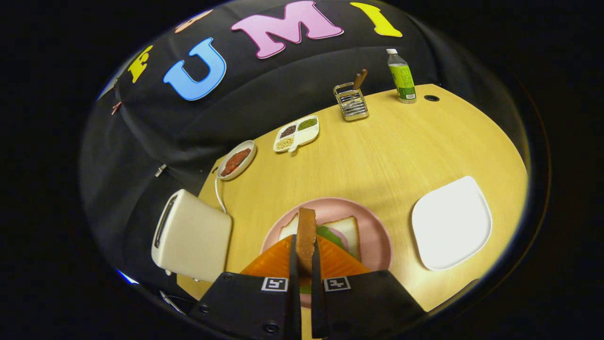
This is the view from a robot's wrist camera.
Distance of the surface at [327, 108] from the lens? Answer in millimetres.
510 millimetres

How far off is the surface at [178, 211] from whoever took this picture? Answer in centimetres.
21.1 centimetres

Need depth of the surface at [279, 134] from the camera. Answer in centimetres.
52.6 centimetres

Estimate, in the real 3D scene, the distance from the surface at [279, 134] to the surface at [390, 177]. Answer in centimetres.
41.3 centimetres

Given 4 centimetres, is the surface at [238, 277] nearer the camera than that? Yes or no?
no

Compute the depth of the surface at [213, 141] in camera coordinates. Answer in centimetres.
67.6 centimetres

